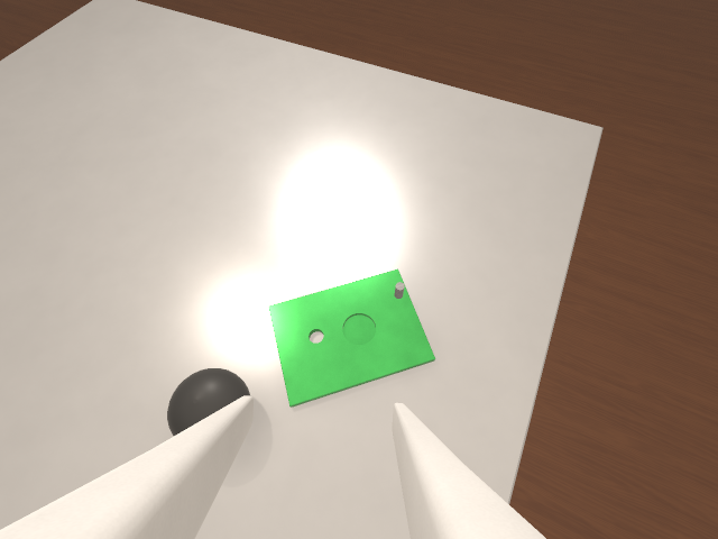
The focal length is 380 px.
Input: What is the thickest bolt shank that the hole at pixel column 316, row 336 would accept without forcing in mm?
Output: 15
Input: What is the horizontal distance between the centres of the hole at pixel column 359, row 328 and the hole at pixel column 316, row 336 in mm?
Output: 44
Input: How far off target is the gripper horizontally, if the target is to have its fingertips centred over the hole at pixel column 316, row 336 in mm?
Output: 105
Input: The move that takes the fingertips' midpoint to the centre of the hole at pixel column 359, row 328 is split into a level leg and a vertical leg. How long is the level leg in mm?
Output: 108
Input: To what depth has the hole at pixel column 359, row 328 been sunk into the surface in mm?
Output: 5
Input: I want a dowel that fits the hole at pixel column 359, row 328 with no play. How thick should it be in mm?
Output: 34
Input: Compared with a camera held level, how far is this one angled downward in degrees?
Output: 61
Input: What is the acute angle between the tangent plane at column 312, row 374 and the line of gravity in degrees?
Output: 90
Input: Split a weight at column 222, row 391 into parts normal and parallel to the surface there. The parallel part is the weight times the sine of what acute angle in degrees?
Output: 37
